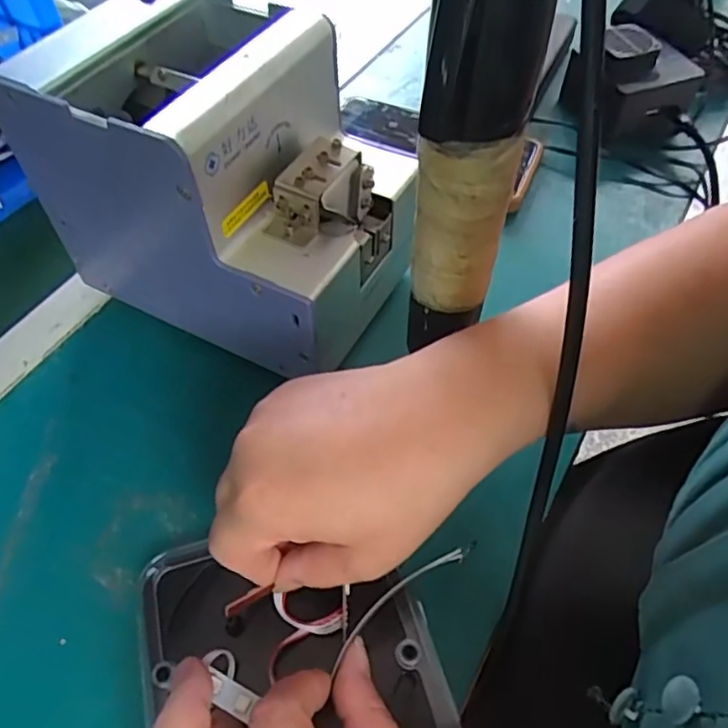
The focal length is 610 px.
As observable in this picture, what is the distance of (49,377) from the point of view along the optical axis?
14.25 inches

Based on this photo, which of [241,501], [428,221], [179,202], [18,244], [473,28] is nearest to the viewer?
[473,28]

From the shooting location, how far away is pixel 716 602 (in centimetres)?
17.3

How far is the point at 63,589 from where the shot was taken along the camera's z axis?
0.949ft

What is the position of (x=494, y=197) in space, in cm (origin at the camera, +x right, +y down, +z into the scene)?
(5.1, -6.5, 24.1)

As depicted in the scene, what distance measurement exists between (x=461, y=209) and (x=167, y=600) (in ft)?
0.71

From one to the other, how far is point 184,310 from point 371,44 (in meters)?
0.70

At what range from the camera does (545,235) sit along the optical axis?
1.452 feet

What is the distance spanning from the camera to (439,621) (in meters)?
0.28

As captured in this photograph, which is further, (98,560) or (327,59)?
(327,59)

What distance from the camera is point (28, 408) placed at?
347 millimetres

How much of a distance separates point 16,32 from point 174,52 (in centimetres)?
17.9

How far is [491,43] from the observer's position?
7.80 inches

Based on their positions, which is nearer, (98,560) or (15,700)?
(15,700)

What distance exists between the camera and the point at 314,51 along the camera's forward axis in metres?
0.32

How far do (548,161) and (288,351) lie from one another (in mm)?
276

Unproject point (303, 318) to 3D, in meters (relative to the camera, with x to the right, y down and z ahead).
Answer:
(-0.030, -0.022, 0.297)

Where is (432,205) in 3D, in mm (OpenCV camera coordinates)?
(27, -64, 247)

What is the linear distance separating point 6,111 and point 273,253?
0.14 meters

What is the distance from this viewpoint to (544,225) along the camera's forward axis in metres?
0.45

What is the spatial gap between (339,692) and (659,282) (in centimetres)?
21.5

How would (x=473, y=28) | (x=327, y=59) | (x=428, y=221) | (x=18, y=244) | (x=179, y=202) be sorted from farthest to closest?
(x=18, y=244) → (x=327, y=59) → (x=179, y=202) → (x=428, y=221) → (x=473, y=28)

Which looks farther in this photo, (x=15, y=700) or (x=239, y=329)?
(x=239, y=329)
